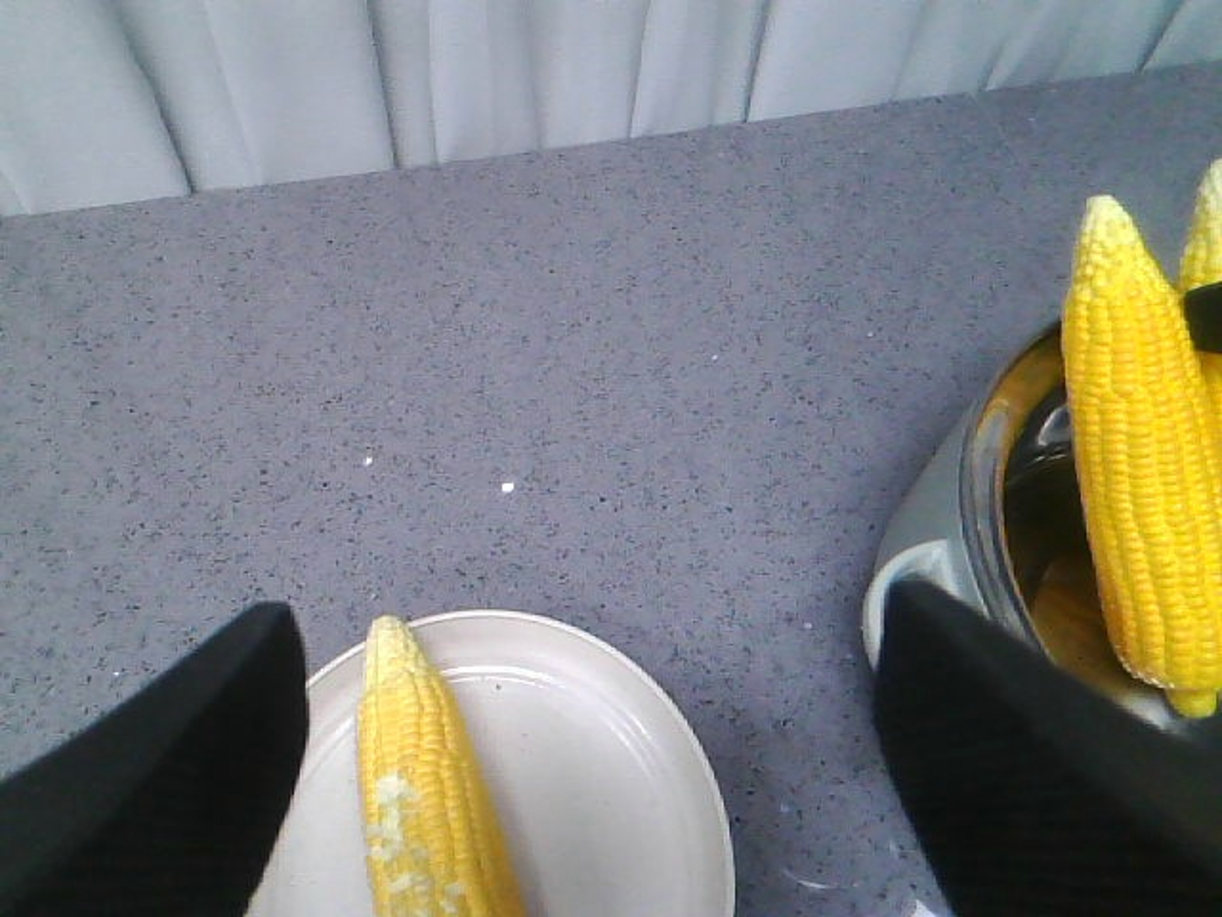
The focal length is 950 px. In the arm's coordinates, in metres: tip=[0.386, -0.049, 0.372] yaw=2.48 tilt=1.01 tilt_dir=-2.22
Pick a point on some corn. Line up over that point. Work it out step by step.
Corn: at (440, 858)
Where the gripper would land: below the image
Error right in the image ≈ -0.049 m
Error up in the image ≈ 0.025 m
Image right, in the arm's axes = (cos(yaw), sin(yaw)) = (cos(2.48), sin(2.48)) = (-0.789, 0.614)
Image up, in the arm's axes = (-sin(yaw), cos(yaw)) = (-0.614, -0.789)
Move = error right × image right + error up × image up = -0.049 × (-0.789, 0.614) + 0.025 × (-0.614, -0.789) = (0.023, -0.050) m
New position = tip + move = (0.386, -0.049) + (0.023, -0.050) = (0.409, -0.099) m
Length of the move = √(0.023² + (-0.050)²) = 0.055 m
Lined up already (within 0.02 m)? 0.055 ≥ 0.02, so no
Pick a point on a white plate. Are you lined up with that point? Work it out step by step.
White plate: at (596, 765)
Where the gripper would land: below the image
Error right in the image ≈ 0.006 m
Error up in the image ≈ 0.068 m
Image right, in the arm's axes = (cos(yaw), sin(yaw)) = (cos(2.48), sin(2.48)) = (-0.789, 0.614)
Image up, in the arm's axes = (-sin(yaw), cos(yaw)) = (-0.614, -0.789)
Move = error right × image right + error up × image up = 0.006 × (-0.789, 0.614) + 0.068 × (-0.614, -0.789) = (-0.046, -0.050) m
New position = tip + move = (0.386, -0.049) + (-0.046, -0.050) = (0.340, -0.099) m
Length of the move = √((-0.046)² + (-0.050)²) = 0.068 m
Lined up (within 0.02 m)? 0.068 ≥ 0.02, so no
